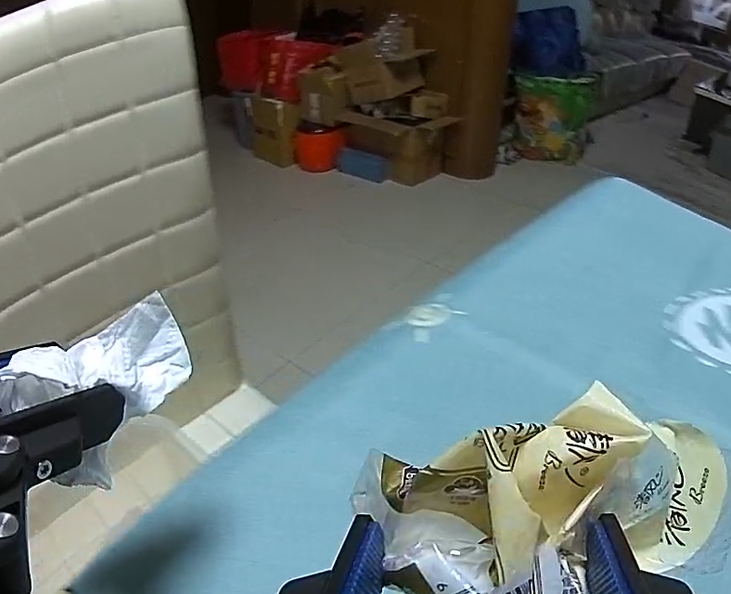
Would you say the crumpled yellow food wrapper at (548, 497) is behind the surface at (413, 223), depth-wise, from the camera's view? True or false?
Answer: false
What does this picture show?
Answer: A gripper is at a pile of crumpled wrappers on a blue-covered table, with a second gripper holding something white and crumpled beside a cream padded chair, and boxes and bags in the background.
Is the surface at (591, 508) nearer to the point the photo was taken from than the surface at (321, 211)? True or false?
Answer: true
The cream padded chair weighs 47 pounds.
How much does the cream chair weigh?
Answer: 47 pounds
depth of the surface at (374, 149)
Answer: 228.9 centimeters
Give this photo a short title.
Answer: Clearing wrappers off a table
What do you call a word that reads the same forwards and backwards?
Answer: It is called a palindrome.
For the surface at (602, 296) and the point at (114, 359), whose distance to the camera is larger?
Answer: the surface at (602, 296)
